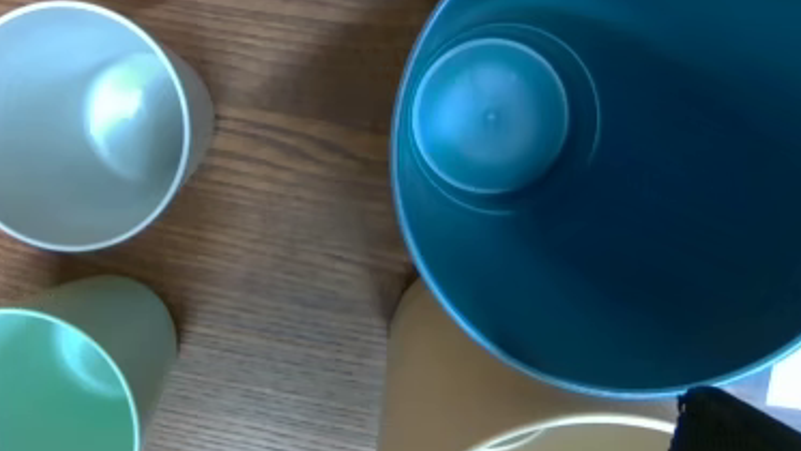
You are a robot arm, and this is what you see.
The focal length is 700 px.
Prompt: If the mint cup at pixel column 69, row 355 tows the big blue cup at pixel column 651, row 125 behind it, which way is the pair heading in the image, left or right?
Response: left

Prompt: Would a gripper starting at the left edge of the image have more or less risk of hitting the mint cup at pixel column 69, row 355 than one at the right edge?
Response: more

